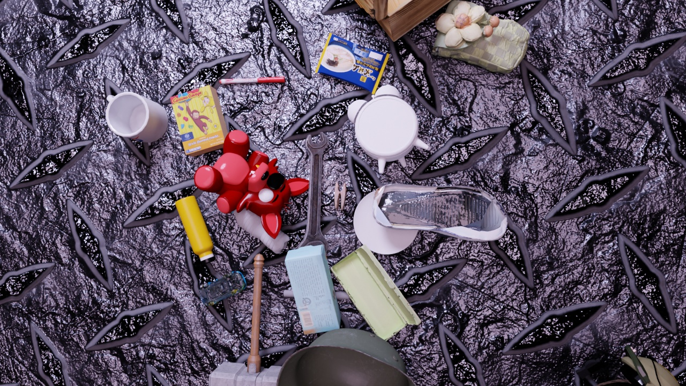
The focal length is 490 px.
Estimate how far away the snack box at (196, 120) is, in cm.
104.5
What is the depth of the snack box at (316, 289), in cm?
98.4
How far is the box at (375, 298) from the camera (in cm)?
97.9
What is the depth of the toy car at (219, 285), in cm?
103.6
